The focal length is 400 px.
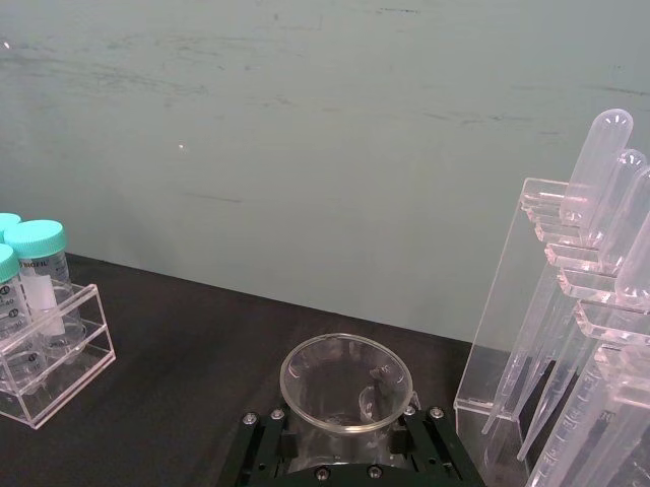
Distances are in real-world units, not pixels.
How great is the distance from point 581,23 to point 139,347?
56.3 centimetres

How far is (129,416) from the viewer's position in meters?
0.287

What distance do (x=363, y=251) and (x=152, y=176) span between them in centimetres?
39.5

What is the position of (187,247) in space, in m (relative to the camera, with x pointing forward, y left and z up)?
(0.769, 0.262, -0.005)

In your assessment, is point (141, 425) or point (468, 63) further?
point (468, 63)

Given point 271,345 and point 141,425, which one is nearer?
point 141,425

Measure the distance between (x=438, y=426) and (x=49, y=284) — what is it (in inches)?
10.73

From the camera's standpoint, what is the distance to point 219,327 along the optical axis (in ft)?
1.217

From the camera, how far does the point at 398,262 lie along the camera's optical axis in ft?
2.133

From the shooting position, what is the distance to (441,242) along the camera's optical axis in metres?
0.609

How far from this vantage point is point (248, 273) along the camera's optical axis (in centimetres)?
75.9

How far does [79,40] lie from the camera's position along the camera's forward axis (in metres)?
0.622

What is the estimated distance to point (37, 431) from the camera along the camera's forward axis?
0.273 meters

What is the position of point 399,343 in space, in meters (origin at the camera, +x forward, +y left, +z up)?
(0.360, -0.068, -0.089)

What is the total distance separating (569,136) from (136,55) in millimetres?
621

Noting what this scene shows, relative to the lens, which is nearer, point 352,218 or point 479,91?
point 479,91

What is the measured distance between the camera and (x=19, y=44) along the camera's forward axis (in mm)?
656
